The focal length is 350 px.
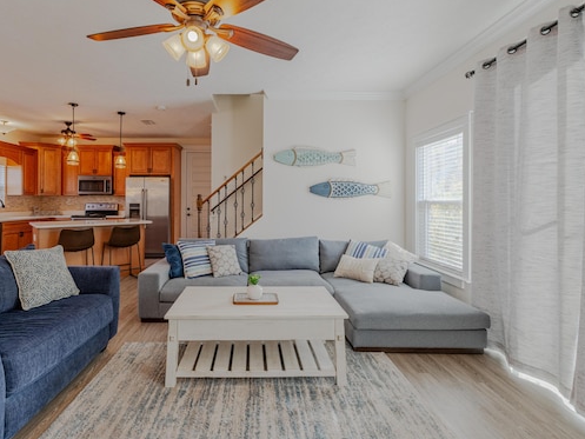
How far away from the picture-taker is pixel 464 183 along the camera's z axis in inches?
141

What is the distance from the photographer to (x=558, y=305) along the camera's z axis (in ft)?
7.71

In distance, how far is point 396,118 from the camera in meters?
4.89

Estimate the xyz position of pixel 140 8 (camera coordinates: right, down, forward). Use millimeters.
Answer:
(-1171, -1620, 2523)

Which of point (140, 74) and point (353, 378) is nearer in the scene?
point (353, 378)

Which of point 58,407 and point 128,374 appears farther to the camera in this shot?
point 128,374

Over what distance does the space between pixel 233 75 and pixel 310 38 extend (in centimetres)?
124

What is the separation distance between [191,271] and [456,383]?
2612 millimetres

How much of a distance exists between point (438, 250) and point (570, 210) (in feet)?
6.35

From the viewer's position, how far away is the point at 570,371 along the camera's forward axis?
230cm

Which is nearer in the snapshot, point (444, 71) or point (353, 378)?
point (353, 378)

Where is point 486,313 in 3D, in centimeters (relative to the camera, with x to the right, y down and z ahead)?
(158, 77, 306)

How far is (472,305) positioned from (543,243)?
94 cm

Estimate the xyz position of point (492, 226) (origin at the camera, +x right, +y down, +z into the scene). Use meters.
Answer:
(1.63, 0.05, 3.05)

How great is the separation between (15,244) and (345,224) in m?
5.99

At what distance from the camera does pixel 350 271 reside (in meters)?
3.97

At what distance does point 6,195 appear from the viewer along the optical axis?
21.5ft

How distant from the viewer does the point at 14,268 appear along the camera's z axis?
2452 mm

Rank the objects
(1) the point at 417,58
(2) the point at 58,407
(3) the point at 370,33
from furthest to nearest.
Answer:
(1) the point at 417,58 > (3) the point at 370,33 > (2) the point at 58,407

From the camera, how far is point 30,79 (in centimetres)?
385

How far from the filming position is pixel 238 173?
498 centimetres

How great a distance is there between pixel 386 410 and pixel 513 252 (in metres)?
1.51

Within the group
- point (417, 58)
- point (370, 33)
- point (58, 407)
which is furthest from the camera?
point (417, 58)
